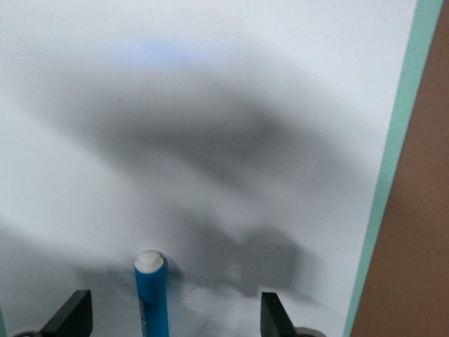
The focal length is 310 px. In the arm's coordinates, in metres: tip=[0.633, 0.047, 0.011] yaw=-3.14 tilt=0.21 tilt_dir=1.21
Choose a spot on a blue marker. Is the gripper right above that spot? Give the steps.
Blue marker: at (154, 314)
Where the gripper would land: (181, 288)
Gap right in the image ≈ -0.014 m
Gap up in the image ≈ -0.007 m
Image right, in the arm's axes = (cos(yaw), sin(yaw)) = (cos(-3.14), sin(-3.14)) = (-1.000, -0.002)
Image up, in the arm's axes = (-sin(yaw), cos(yaw)) = (0.002, -1.000)
Move = gap right · image right + gap up · image up = -0.014 · (-1.000, -0.002) + (-0.007) · (0.002, -1.000) = (0.014, 0.007) m
Goal = tip + move = (0.633, 0.047) + (0.014, 0.007) = (0.647, 0.054) m
Length of the move = √(0.014² + 0.007²) = 0.016 m
Lined up (within 0.02 m)? 0.016 < 0.02, so yes
